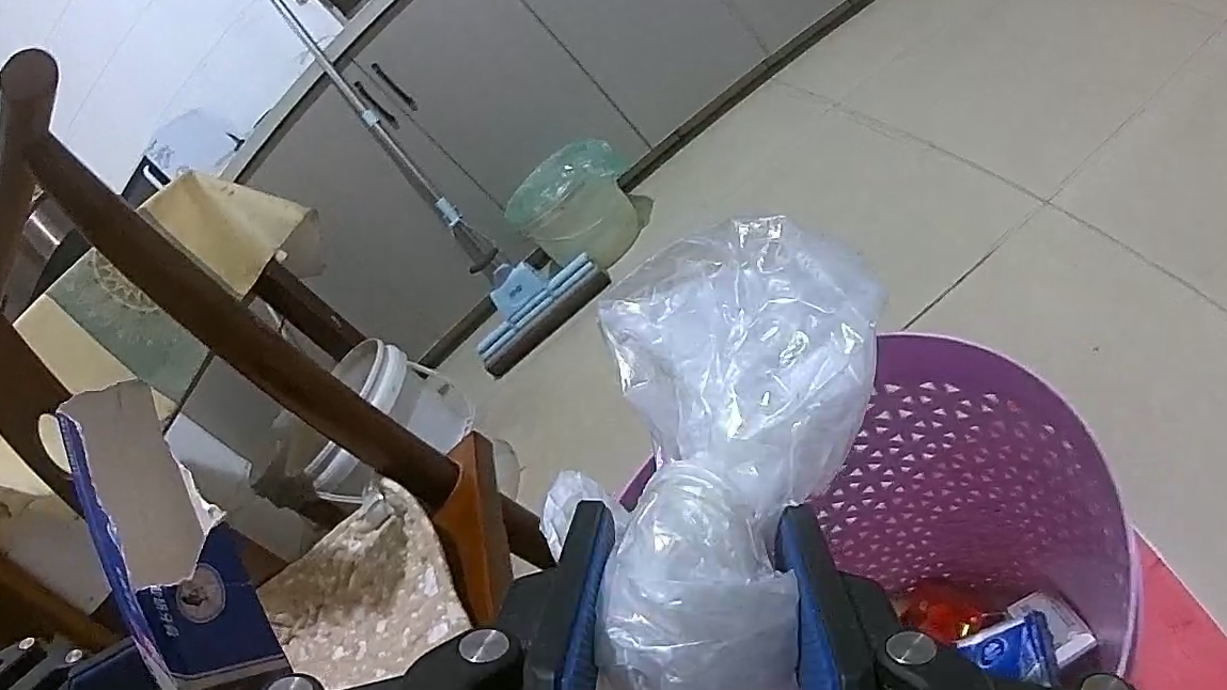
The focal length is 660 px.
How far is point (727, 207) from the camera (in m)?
1.246
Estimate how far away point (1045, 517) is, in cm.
26.7
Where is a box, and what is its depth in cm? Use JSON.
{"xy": [168, 565], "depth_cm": 10.3}
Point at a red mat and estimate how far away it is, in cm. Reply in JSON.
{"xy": [1204, 683], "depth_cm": 25.5}
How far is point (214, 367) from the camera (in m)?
1.393
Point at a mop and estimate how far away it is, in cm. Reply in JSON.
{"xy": [509, 298], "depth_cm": 133.0}
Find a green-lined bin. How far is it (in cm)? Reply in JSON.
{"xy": [573, 213], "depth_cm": 131.5}
